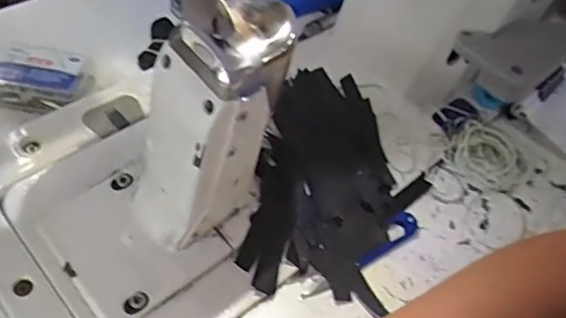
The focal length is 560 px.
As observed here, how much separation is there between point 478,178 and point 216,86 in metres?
0.29

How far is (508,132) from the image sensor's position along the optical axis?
1.772ft

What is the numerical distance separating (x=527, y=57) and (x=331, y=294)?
249 mm

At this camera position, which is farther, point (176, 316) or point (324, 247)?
point (324, 247)

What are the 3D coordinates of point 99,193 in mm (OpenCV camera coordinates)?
(-138, 26, 416)

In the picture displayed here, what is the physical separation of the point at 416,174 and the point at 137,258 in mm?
249

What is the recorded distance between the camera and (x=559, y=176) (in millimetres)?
511

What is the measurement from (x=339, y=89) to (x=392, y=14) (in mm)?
80

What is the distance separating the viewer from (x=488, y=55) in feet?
1.50

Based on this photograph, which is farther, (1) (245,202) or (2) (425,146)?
(2) (425,146)

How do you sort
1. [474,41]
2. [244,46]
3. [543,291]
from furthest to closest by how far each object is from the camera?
[474,41]
[543,291]
[244,46]

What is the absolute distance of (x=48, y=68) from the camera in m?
0.49

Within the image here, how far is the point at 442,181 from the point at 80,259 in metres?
0.30

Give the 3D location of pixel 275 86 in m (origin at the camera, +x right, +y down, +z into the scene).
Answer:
(-0.004, -0.041, 0.320)

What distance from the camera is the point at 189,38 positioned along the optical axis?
291 millimetres

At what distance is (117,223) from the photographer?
0.40 m

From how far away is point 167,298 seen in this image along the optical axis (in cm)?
38.1

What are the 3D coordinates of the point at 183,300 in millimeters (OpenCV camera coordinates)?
(-69, 97, 384)

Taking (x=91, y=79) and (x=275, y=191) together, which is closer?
(x=275, y=191)

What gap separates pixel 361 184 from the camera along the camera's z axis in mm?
452

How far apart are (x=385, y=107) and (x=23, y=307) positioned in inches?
13.59

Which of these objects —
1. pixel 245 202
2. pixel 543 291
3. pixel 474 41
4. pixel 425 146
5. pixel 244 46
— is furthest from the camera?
pixel 425 146

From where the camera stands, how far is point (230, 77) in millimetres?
289
